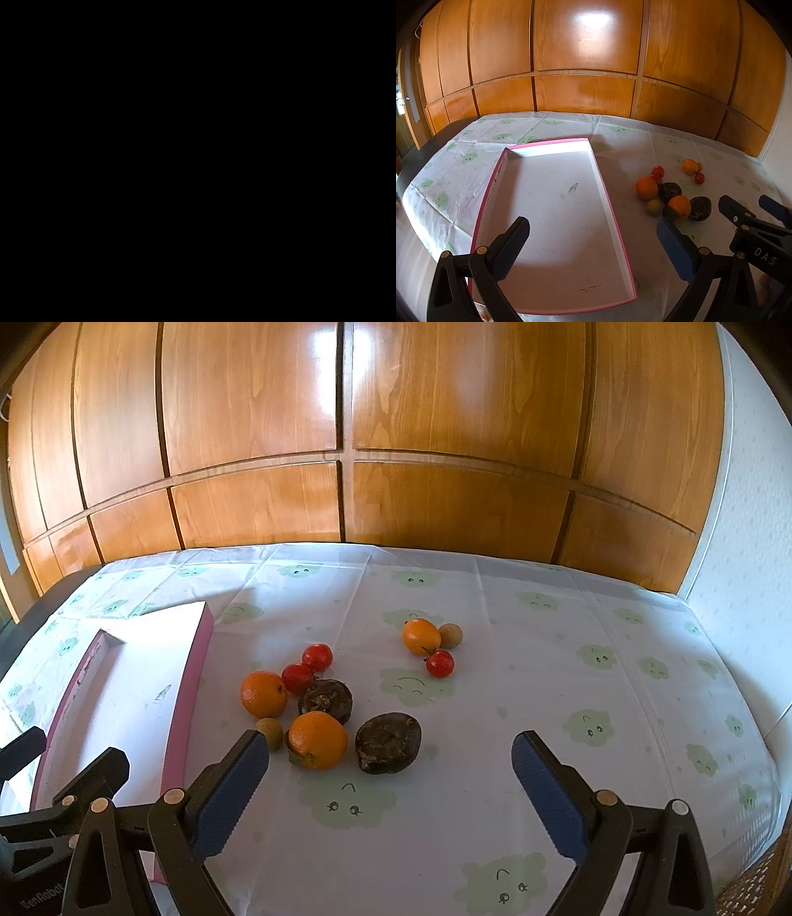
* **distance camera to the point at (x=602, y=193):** 9 in.
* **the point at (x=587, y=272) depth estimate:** 6 in.
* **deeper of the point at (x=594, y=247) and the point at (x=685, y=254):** The point at (x=594, y=247).
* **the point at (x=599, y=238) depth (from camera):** 7 in.
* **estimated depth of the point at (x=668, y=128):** 19 in.
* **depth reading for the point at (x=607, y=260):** 6 in.
